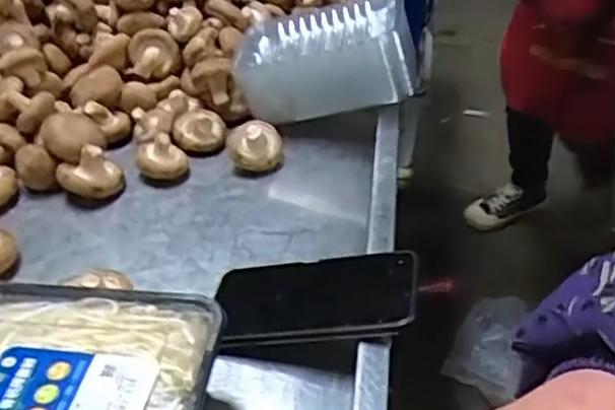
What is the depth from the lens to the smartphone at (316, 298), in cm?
51.8
